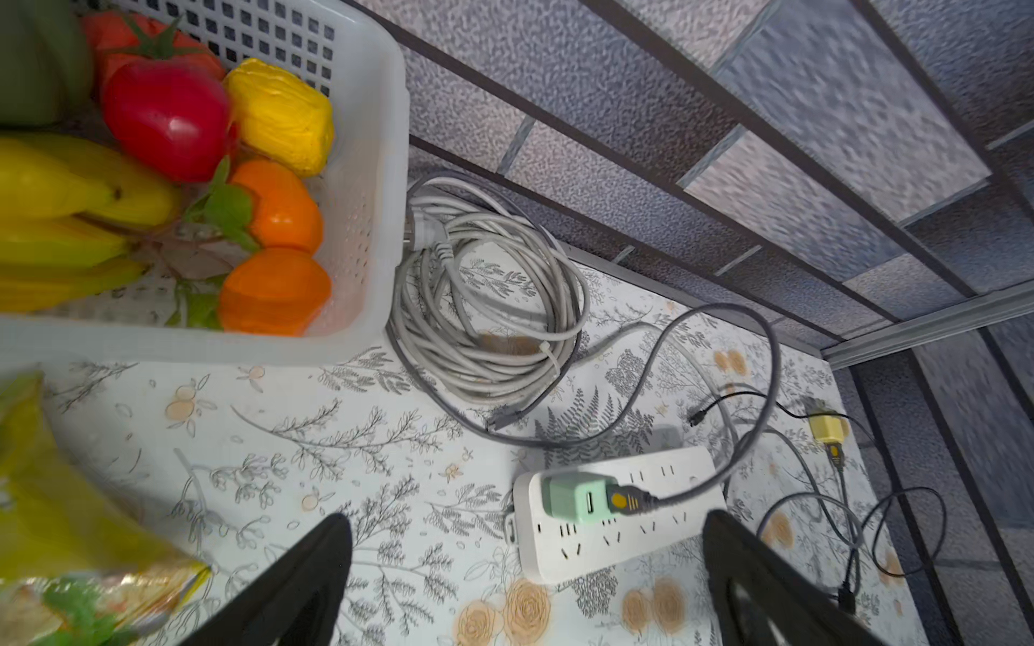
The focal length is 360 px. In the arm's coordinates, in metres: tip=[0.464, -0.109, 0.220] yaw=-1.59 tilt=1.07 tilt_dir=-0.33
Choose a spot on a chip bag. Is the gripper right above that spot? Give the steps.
Chip bag: at (95, 582)
Where the gripper would land: (380, 536)
Gap right in the image ≈ -0.123 m
Gap up in the image ≈ -0.016 m
Image right, in the arm's axes = (cos(yaw), sin(yaw)) = (cos(-1.59), sin(-1.59)) = (-0.019, -1.000)
Image up, in the arm's axes = (-sin(yaw), cos(yaw)) = (1.000, -0.019)
Move = gap right * image right + gap up * image up = -0.123 * (-0.019, -1.000) + (-0.016) * (1.000, -0.019) = (-0.014, 0.123) m
Goal = tip + move = (0.464, -0.109) + (-0.014, 0.123) = (0.450, 0.014) m
Distance to move = sqrt((-0.014)^2 + 0.123^2) = 0.124 m
Lined up (within 0.02 m)? 0.124 >= 0.02, so no
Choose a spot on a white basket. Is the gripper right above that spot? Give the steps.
White basket: at (318, 39)
Where the gripper would land: (380, 536)
Gap right in the image ≈ -0.118 m
Gap up in the image ≈ 0.305 m
Image right, in the arm's axes = (cos(yaw), sin(yaw)) = (cos(-1.59), sin(-1.59)) = (-0.019, -1.000)
Image up, in the arm's axes = (-sin(yaw), cos(yaw)) = (1.000, -0.019)
Move = gap right * image right + gap up * image up = -0.118 * (-0.019, -1.000) + 0.305 * (1.000, -0.019) = (0.307, 0.112) m
Goal = tip + move = (0.464, -0.109) + (0.307, 0.112) = (0.771, 0.003) m
Distance to move = sqrt(0.307^2 + 0.112^2) = 0.327 m
Lined up (within 0.02 m)? 0.327 >= 0.02, so no
